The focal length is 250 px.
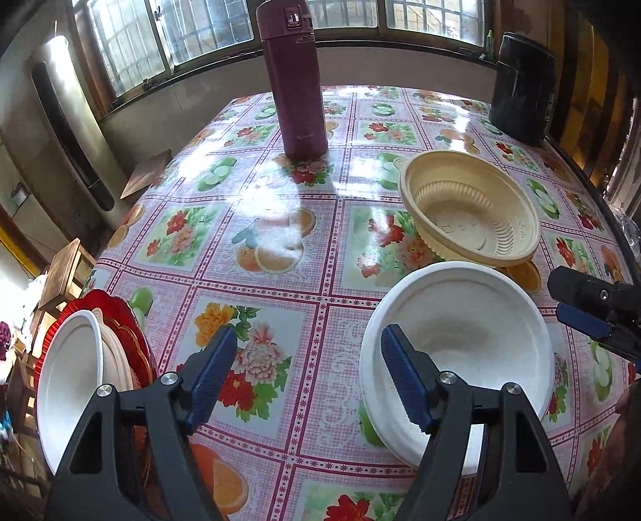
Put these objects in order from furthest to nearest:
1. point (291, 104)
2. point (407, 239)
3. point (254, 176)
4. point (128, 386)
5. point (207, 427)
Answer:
1. point (254, 176)
2. point (291, 104)
3. point (407, 239)
4. point (207, 427)
5. point (128, 386)

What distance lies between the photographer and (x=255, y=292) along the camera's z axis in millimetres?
204

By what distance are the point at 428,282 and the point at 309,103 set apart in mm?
249

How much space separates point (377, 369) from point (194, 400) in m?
0.087

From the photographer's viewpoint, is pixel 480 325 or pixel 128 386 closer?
pixel 128 386

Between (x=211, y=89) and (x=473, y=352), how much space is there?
153.4 centimetres

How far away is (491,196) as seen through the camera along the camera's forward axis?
8.15 inches

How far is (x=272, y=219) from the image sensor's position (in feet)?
0.832

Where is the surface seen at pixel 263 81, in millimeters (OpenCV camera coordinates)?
(-232, -945, 1024)

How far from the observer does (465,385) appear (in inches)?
2.54

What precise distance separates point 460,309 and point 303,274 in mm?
129

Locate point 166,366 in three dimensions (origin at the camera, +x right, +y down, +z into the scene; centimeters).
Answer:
(-11.9, 8.7, 16.9)

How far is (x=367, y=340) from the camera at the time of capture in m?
0.121

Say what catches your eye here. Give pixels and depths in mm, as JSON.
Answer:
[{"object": "red scalloped plate", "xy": [110, 307], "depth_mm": 162}, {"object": "round white foam bowl", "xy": [461, 357], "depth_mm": 145}, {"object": "floral oilcloth table", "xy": [277, 233], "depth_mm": 241}, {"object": "tall maroon flask", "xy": [295, 78], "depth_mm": 227}, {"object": "ribbed beige plastic bowl", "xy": [471, 215], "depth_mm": 217}]

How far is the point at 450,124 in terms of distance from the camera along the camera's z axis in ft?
1.175

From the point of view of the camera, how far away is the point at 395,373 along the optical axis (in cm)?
9.0

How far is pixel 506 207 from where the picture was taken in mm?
190

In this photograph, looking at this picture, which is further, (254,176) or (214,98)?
(214,98)
